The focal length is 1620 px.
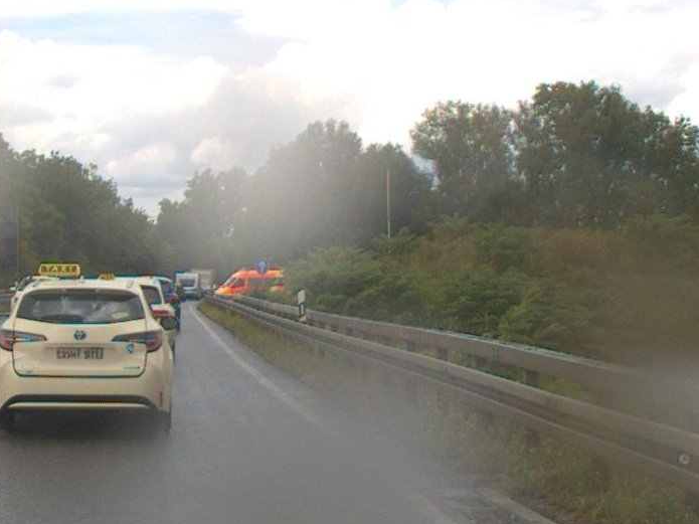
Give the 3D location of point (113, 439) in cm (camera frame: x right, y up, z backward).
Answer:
(-222, -158, -1512)

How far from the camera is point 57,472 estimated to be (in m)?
12.5

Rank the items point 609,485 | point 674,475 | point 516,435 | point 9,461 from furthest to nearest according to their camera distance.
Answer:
point 516,435 → point 9,461 → point 609,485 → point 674,475

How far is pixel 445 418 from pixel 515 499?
190 inches

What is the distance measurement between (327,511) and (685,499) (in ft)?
7.51

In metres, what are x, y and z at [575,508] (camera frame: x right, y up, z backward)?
(1.53, -1.61, -11.35)

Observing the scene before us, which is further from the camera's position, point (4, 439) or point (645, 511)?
point (4, 439)

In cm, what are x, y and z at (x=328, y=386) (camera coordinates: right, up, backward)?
(-29, -162, -2218)

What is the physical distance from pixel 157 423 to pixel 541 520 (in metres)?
5.39

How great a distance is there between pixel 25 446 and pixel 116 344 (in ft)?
3.92

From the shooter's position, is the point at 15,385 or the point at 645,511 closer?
the point at 645,511

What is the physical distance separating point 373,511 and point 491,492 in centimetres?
142

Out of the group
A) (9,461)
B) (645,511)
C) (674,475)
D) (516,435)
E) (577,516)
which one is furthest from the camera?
(516,435)

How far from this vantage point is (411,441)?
50.6ft

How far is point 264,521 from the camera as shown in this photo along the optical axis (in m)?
10.4

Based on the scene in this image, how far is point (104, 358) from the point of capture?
14571 mm

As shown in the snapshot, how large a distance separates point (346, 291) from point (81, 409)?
138 ft

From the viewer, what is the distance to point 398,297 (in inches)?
2167

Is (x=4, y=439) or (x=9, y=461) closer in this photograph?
(x=9, y=461)

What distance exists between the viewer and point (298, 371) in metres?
26.0

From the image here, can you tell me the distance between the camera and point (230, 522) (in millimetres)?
10292

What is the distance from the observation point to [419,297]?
5698 centimetres

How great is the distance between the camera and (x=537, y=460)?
1320 cm
